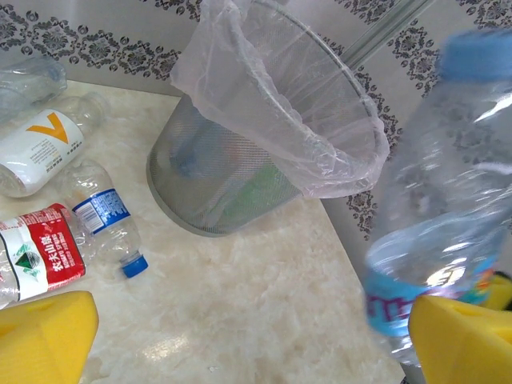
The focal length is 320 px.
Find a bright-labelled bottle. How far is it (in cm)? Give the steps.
Pixel: (86, 187)
Opposite edges: (73, 164), (134, 275)
Size in the image = sqrt((134 - 73)**2 + (275 - 164)**2) = 127 px
Real size ~ 16.0 cm
Distance from the camera = focal length * real size / size in the image = 320 * 16.0 / 127 = 40.3 cm
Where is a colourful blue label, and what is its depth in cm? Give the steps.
Pixel: (104, 208)
Opposite edges: (83, 222), (120, 200)
Size in the image = sqrt((120 - 83)**2 + (222 - 200)**2) = 43 px
Real size ~ 5.1 cm
Distance from the camera = focal length * real size / size in the image = 320 * 5.1 / 43 = 38.0 cm
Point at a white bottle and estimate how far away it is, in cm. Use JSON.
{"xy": [40, 148], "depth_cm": 36.0}
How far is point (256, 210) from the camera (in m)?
0.460
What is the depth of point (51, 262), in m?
0.321
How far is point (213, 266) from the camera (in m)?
0.507
